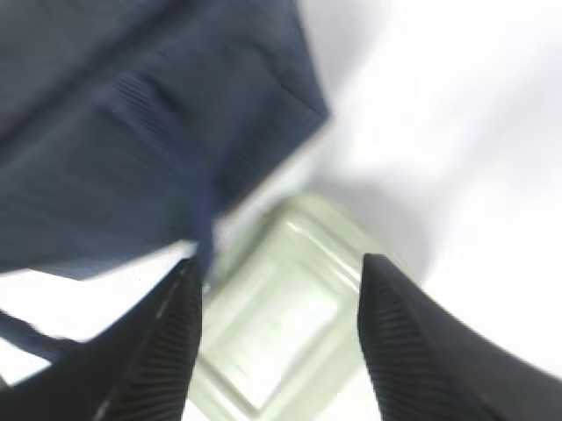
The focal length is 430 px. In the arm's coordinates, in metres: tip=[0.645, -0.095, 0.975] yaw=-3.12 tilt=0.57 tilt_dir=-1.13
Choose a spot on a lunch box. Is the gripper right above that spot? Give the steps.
Lunch box: pixel (281, 324)
Where the gripper would land: (332, 258)
Offset right in the image ≈ -0.030 m
Offset up in the image ≈ -0.038 m
Image right, in the arm's axes = (cos(yaw), sin(yaw)) = (cos(-3.12), sin(-3.12)) = (-1.000, -0.022)
Image up, in the arm's axes = (-sin(yaw), cos(yaw)) = (0.022, -1.000)
Move = offset right · image right + offset up · image up = -0.030 · (-1.000, -0.022) + (-0.038) · (0.022, -1.000) = (0.029, 0.039) m
Target = tip + move = (0.645, -0.095) + (0.029, 0.039) = (0.674, -0.056) m
Length of the move = √(0.029² + 0.039²) = 0.049 m
Lined up (within 0.02 m)? 0.049 ≥ 0.02, so no
